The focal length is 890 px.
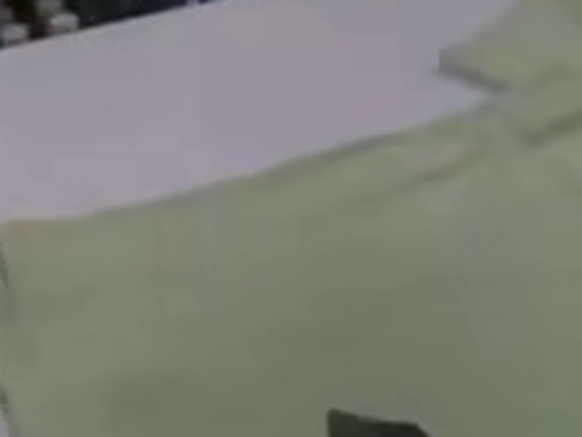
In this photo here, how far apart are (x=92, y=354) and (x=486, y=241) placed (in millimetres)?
187

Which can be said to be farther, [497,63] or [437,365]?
[497,63]

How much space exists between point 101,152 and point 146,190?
4.5 cm

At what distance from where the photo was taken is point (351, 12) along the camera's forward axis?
0.63 meters

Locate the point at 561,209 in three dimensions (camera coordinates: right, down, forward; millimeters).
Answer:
(122, -5, 453)

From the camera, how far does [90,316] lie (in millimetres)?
369

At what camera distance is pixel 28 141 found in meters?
0.48

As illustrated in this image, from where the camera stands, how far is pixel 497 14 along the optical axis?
0.64 meters

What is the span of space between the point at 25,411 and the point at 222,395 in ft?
0.24

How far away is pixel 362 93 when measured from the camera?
21.32 inches

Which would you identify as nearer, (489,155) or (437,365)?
(437,365)

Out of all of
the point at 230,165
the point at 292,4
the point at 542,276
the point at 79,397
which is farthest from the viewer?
the point at 292,4

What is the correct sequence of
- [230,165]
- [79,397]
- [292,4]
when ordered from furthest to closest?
1. [292,4]
2. [230,165]
3. [79,397]

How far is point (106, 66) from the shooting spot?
0.56 metres

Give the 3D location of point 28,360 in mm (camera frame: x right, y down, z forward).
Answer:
(-106, 57, 347)

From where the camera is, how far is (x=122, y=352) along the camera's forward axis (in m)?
0.35

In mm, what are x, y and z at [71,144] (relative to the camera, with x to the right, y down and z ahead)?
(-122, -41, 483)

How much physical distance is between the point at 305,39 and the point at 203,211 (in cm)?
20.9

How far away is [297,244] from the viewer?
0.42 meters

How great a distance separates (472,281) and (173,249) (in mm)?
130

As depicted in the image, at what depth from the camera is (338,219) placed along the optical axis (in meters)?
0.44

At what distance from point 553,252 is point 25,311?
23.3 centimetres

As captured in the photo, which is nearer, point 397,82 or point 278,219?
point 278,219
